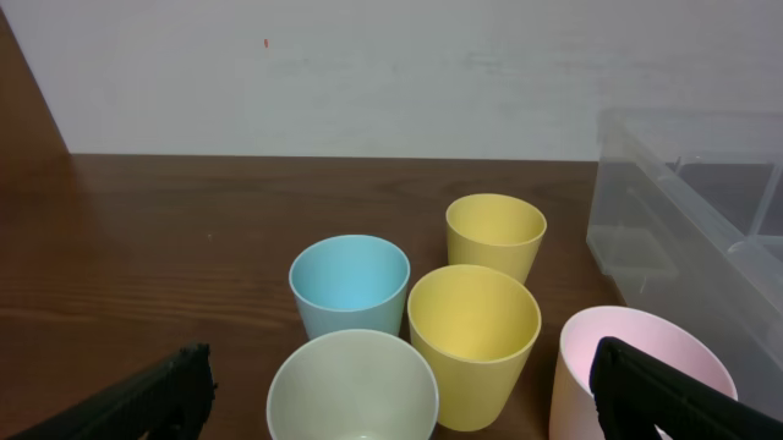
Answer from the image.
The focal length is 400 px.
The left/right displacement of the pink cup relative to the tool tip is 14.3cm to the right.
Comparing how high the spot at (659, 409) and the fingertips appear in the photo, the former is lower.
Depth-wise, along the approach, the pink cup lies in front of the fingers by 10.1cm.
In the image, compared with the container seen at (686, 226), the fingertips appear lower.
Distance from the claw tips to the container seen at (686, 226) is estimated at 21.5cm.
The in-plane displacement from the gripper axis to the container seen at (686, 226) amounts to 16.8cm to the right and 3.0cm down.
